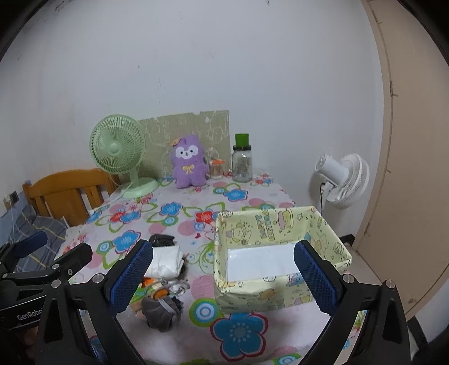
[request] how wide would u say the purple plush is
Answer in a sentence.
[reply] That'd be about 12.4 centimetres.
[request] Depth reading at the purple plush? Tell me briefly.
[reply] 64.2 centimetres or so.
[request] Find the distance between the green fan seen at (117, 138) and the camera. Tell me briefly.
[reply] 47.3 centimetres or so.
